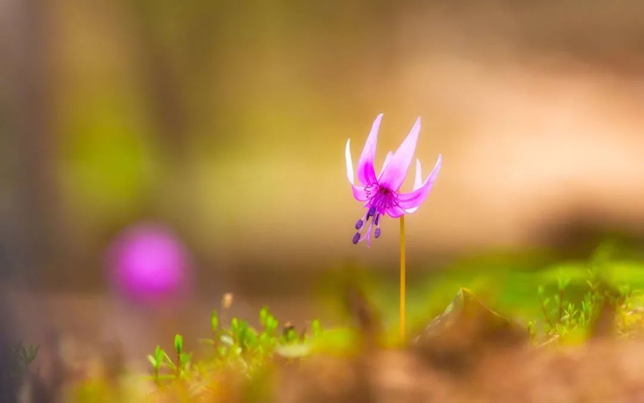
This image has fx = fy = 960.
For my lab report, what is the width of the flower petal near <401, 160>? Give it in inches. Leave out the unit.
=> 0.4
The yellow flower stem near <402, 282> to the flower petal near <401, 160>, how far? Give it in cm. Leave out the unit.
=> 6.2
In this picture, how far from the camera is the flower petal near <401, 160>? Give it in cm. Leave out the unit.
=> 48.8
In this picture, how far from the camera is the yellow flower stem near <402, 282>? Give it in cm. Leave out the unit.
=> 47.7
